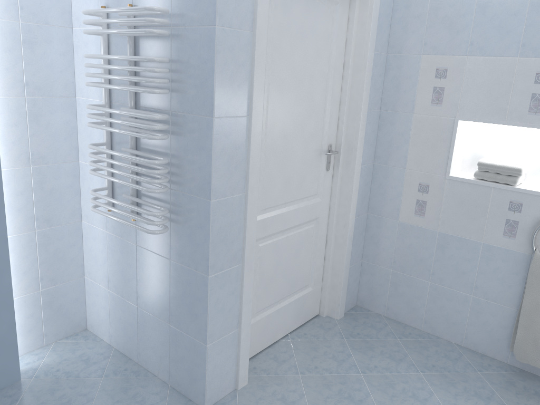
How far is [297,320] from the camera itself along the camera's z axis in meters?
2.88

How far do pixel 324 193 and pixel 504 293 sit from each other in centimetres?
115

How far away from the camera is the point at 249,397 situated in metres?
2.25

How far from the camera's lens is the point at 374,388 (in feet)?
7.80

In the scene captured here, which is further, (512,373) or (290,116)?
(512,373)

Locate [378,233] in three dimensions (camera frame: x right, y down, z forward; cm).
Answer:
(71, 20, 304)

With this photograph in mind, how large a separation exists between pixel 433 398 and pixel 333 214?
114 cm

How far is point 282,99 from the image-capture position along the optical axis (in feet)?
7.54

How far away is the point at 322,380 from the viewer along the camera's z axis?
2418mm

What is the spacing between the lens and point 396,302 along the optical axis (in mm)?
3047

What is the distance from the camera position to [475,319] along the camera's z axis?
2.74 m

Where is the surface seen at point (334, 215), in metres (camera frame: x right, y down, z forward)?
(0.40, 0.08, 2.87)

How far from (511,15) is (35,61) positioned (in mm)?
2349

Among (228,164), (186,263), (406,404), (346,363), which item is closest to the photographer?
(228,164)

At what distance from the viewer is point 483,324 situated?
2.72 m

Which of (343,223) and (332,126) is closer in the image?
(332,126)

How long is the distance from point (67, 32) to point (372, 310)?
2.46 meters

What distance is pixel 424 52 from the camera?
8.74 ft

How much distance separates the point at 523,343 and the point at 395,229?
0.93m

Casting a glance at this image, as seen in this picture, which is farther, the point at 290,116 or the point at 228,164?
the point at 290,116

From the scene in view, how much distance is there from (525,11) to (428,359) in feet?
6.26

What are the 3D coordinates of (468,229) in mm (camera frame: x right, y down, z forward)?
(1135, 156, 2681)

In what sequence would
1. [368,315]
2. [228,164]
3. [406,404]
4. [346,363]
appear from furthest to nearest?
[368,315] → [346,363] → [406,404] → [228,164]
